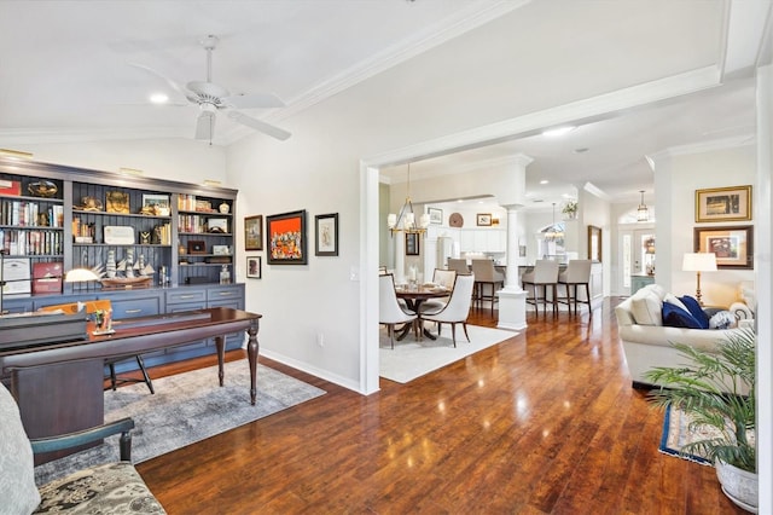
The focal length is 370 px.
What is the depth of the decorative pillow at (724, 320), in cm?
347.5
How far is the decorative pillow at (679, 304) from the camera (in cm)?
406.6
